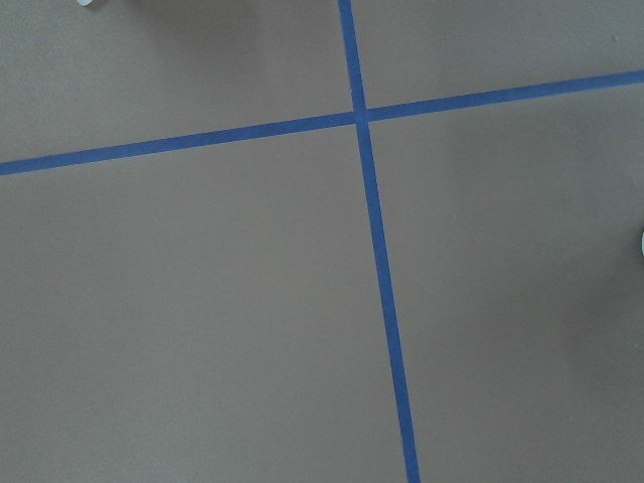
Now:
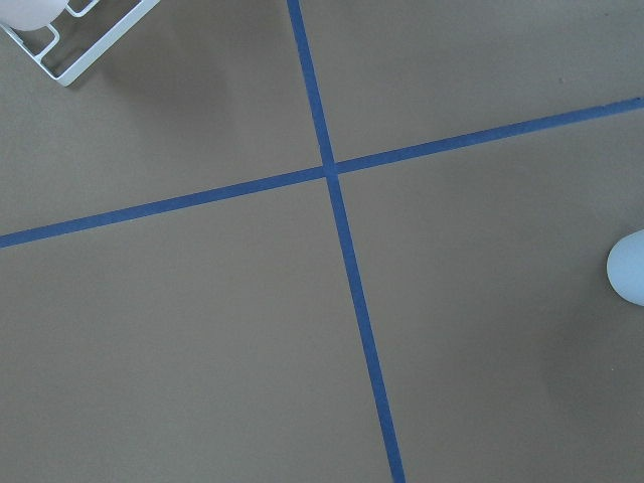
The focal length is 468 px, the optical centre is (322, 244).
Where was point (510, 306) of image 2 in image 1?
[537, 273]
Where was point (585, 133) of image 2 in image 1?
[633, 97]
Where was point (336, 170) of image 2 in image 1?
[367, 117]
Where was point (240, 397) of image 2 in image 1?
[252, 346]
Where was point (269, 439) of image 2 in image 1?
[278, 389]
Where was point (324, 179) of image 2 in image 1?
[354, 126]
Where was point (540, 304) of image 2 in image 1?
[569, 273]
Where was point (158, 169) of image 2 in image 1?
[179, 102]
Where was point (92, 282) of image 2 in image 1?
[103, 216]
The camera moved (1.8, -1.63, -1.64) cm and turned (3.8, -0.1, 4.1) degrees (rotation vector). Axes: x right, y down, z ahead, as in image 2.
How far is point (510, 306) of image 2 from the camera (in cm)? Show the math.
Match in image 1: (537, 273)
Lens distortion: small
Corrected for the turn = (537, 273) rotated by (-3.8, 0.1, -4.1) degrees = (542, 289)
Disparity in x = 542 - 510 = 32 px
Pixels from centre = 542 - 322 = 220 px
Depth = (focal length × move right - pixels from centre × move ahead) / disparity = (468 × 1.8 - 220 × (-1.64)) / 32 = (842.4 - (-360.8)) / 32 = 1203.2 / 32 = 37.6 cm
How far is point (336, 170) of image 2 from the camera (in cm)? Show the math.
Match in image 1: (367, 117)
Lens distortion: small
Corrected for the turn = (367, 117) rotated by (-3.8, 0.1, -4.1) degrees = (359, 147)
Disparity in x = 359 - 336 = 23 px
Pixels from centre = 359 - 322 = 37 px
Depth = (focal length × move right - pixels from centre × move ahead) / disparity = (468 × 1.8 - 37 × (-1.64)) / 23 = (842.4 - (-60.68)) / 23 = 903.08 / 23 = 39.3 cm
